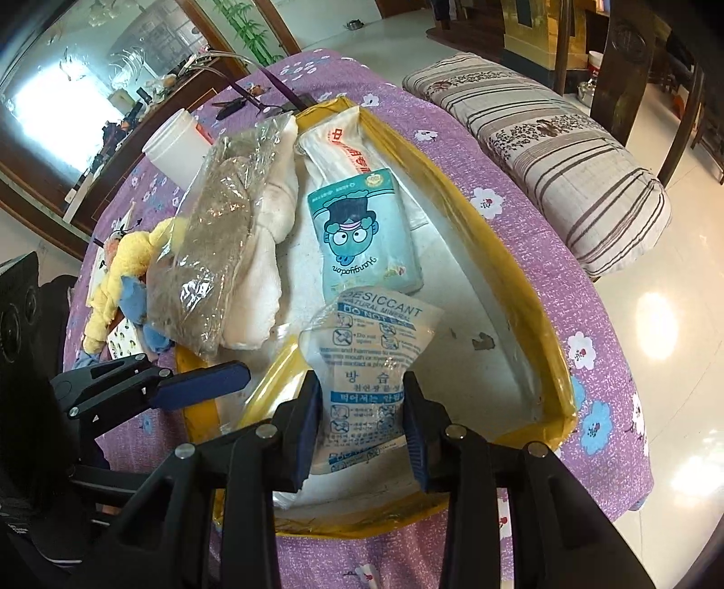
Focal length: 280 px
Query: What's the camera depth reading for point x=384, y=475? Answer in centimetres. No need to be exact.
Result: It's about 12 cm away.
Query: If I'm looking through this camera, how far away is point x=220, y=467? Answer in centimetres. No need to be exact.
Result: Point x=220, y=467 sits about 6 cm away.
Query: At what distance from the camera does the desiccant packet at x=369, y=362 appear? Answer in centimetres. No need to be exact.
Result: Roughly 10 cm from the viewpoint.
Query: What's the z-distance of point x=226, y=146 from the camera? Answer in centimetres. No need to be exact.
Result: 17 cm, roughly.
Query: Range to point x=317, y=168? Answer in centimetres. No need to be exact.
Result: About 18 cm.
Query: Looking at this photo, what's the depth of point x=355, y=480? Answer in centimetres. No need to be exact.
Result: Estimated at 13 cm.
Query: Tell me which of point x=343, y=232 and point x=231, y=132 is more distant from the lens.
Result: I'd go with point x=231, y=132.
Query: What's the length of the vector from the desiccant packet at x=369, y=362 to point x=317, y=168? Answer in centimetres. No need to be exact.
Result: It comes to 15 cm.
